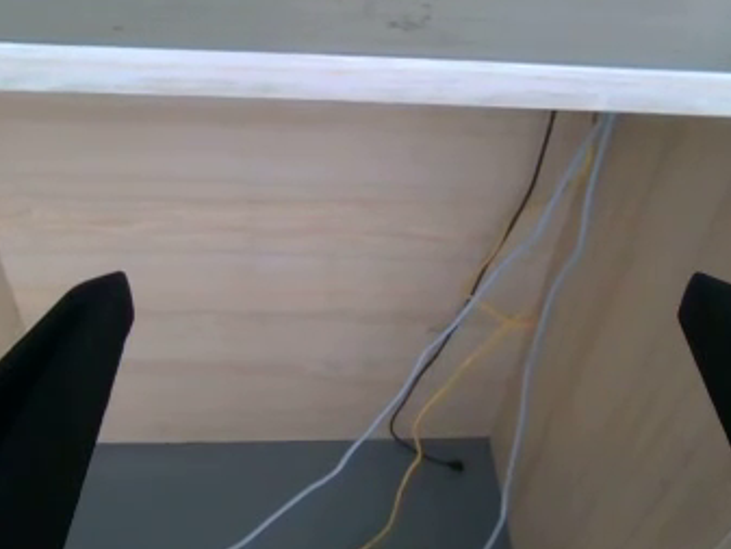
Looking at this photo, is the spot at pixel (40,189) farther from the camera than the spot at pixel (480,474)?
no
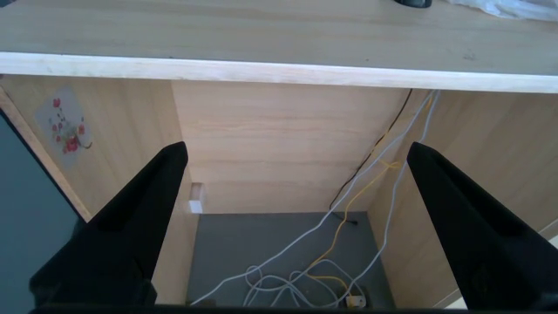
Looking at this photo, is the spot at pixel (296,217) farther from the camera than the spot at pixel (300,97)?
yes
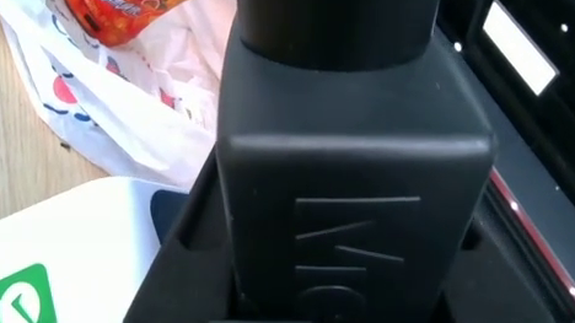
Looking at this photo, is the spot at pixel (36,292) farther from the camera than the spot at pixel (402,68)?
yes
